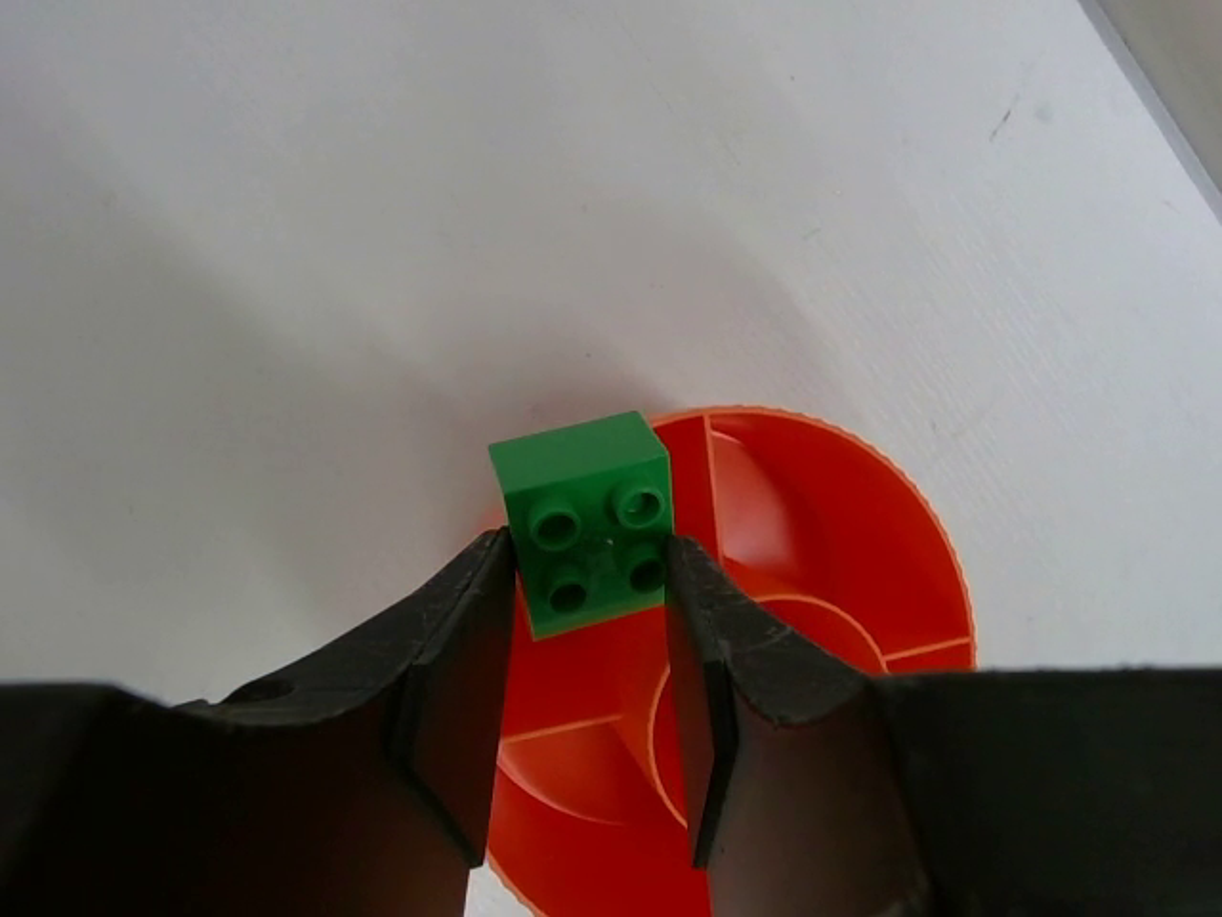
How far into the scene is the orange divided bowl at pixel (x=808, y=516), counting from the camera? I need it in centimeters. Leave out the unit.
26.9
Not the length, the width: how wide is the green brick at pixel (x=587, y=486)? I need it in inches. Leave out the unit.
1.2
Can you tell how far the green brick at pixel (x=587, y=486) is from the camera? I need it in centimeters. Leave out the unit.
14.1
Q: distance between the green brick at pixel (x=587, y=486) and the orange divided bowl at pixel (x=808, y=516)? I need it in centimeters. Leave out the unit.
14.9
